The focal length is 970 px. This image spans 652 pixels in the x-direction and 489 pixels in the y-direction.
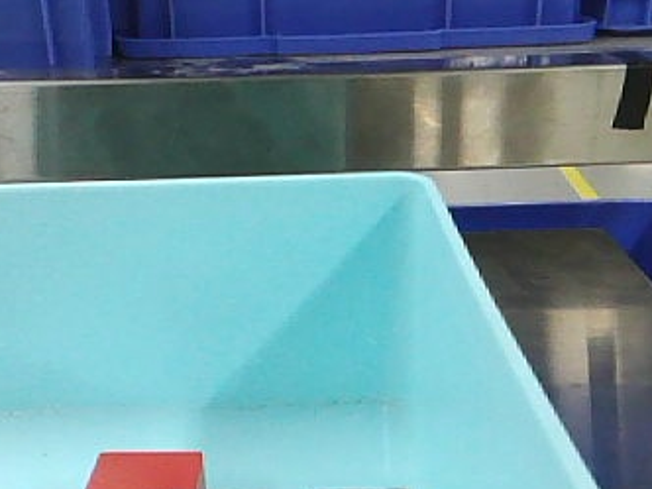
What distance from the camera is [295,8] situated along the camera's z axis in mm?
718

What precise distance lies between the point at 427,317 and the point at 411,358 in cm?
3.0

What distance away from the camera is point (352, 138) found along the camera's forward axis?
1.836 ft

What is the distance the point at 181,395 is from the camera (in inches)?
15.81

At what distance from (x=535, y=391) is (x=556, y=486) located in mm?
29

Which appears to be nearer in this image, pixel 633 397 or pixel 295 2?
pixel 633 397

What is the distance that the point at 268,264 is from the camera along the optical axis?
0.386 meters

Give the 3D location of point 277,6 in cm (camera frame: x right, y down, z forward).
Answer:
(-3.5, -17.3, 71.6)

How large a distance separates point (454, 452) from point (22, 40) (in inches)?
16.98

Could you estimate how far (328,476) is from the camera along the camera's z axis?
357mm

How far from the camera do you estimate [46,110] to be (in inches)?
21.47

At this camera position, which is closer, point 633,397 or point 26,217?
point 26,217

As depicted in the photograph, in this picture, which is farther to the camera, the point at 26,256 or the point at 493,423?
the point at 26,256

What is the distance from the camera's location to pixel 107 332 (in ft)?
1.280

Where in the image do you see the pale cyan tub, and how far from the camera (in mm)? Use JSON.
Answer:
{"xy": [50, 289], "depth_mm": 383}

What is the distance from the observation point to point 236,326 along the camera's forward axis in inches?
15.51

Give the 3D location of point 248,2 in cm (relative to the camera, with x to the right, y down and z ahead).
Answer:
(-5.6, -17.5, 71.4)

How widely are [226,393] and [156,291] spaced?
54mm
